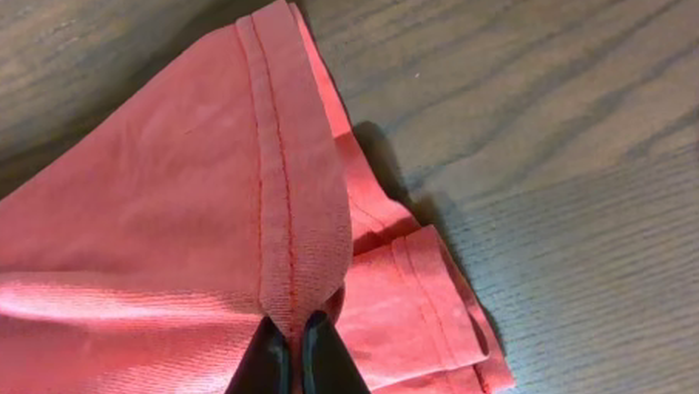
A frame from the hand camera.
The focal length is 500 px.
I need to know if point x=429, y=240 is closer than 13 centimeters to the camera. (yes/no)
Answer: no
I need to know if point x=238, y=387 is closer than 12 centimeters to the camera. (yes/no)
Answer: yes
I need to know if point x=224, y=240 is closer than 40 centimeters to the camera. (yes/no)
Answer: yes
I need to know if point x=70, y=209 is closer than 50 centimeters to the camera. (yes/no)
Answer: yes
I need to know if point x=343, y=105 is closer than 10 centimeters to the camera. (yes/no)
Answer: no
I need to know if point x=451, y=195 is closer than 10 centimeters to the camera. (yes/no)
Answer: no
